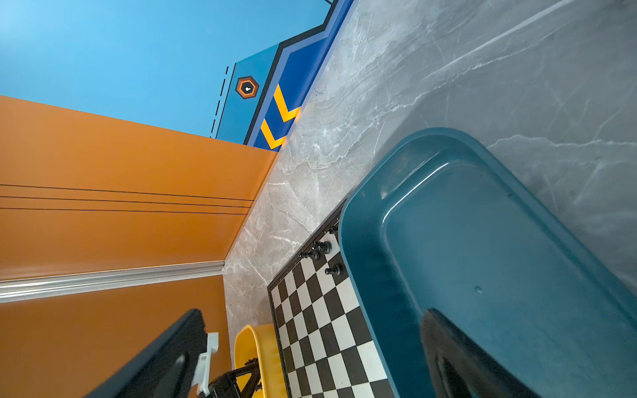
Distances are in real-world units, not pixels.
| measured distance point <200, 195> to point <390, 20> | 58.5 centimeters |
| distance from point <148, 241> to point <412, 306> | 77.9 centimeters |
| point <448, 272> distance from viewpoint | 22.0 centimeters |
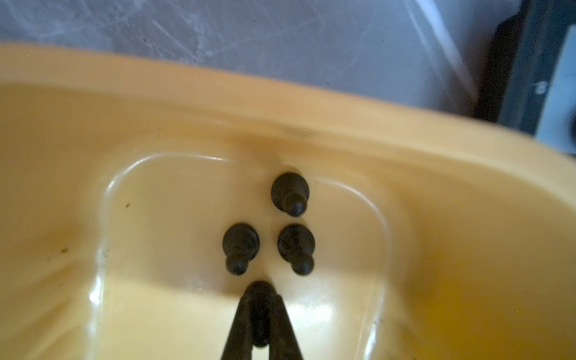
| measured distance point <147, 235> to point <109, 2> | 9.3 centimeters |
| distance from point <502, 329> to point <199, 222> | 10.3 centimeters |
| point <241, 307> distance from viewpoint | 8.5 centimeters |
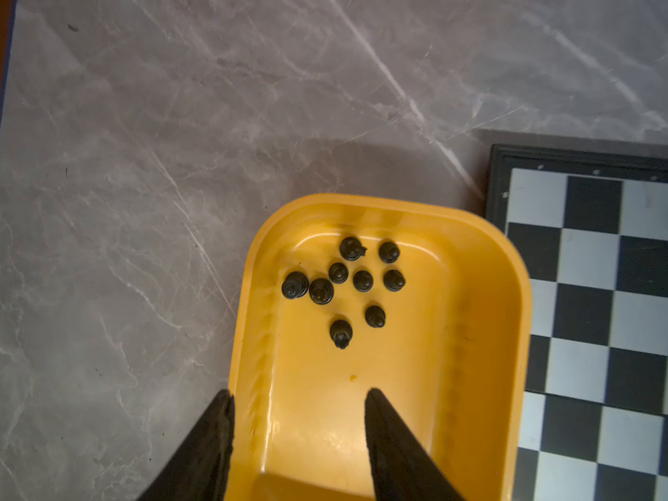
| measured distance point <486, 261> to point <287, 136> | 17.3 centimeters |
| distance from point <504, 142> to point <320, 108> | 14.9 centimeters |
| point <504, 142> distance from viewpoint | 23.8 centimeters |
